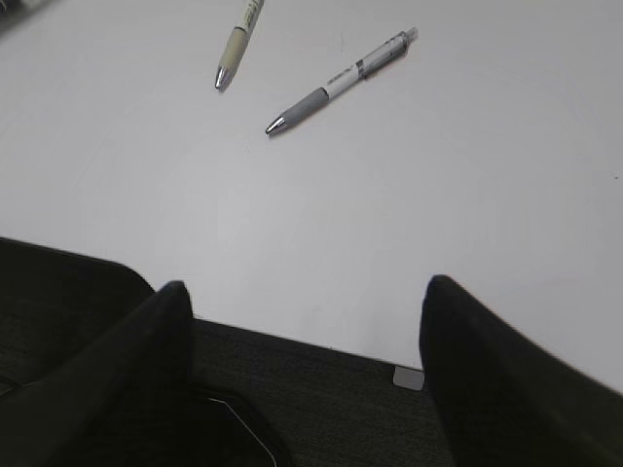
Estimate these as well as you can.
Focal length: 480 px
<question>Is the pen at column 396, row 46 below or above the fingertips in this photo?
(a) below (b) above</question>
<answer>b</answer>
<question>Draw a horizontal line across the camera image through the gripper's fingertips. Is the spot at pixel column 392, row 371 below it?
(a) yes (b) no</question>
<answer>a</answer>
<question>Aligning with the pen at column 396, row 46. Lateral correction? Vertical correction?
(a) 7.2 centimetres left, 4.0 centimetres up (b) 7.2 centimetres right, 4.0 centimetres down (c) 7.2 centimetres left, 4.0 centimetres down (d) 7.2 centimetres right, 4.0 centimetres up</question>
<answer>d</answer>
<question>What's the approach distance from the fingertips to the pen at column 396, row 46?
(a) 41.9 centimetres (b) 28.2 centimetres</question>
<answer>b</answer>
